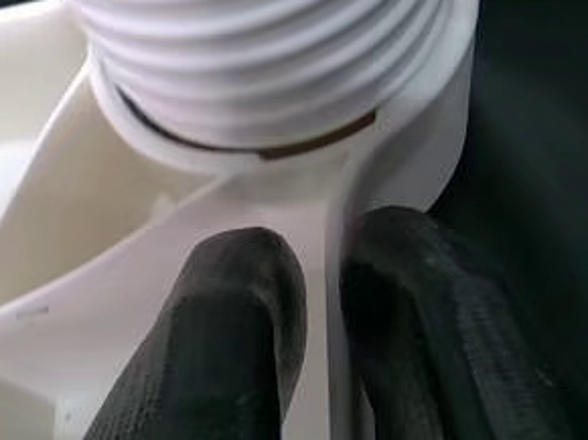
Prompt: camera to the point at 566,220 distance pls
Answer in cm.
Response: About 13.5 cm.

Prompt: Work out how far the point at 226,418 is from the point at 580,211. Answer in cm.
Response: About 9.0 cm.

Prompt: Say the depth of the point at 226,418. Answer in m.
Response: About 0.063 m.

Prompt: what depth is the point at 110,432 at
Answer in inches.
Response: About 2.6 in.

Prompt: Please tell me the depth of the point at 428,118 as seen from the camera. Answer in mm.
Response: About 118 mm.

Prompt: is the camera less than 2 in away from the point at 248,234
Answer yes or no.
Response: No.

